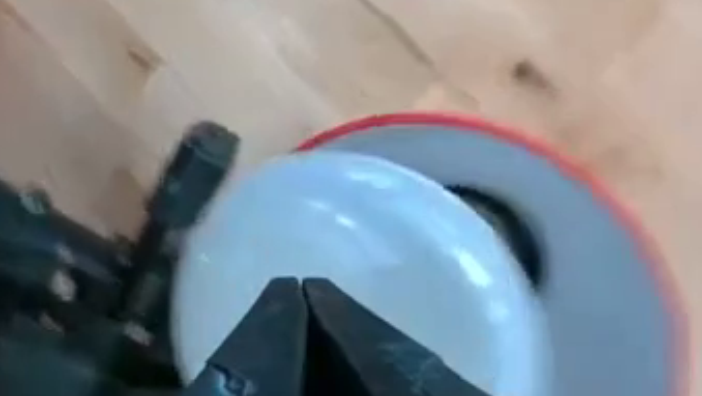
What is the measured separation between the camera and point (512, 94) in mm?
310

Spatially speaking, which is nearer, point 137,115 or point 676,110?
point 676,110

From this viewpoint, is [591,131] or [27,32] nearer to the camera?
[591,131]

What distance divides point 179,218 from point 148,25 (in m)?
0.14

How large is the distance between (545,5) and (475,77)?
4.2cm

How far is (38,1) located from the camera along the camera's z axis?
0.36m

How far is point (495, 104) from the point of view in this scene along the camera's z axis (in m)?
0.31

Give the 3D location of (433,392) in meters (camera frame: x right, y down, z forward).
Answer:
(0.008, 0.020, 0.070)

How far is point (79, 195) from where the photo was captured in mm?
357

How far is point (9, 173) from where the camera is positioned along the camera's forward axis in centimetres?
36.7

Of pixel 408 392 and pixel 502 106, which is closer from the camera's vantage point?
pixel 408 392

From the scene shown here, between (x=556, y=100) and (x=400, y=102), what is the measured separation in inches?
2.59

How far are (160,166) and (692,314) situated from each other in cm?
25.0

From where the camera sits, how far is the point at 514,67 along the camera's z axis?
1.015 feet

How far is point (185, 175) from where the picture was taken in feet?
0.83

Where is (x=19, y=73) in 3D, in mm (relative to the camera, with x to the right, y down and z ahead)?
(-193, -73, 365)

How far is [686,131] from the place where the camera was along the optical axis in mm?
296
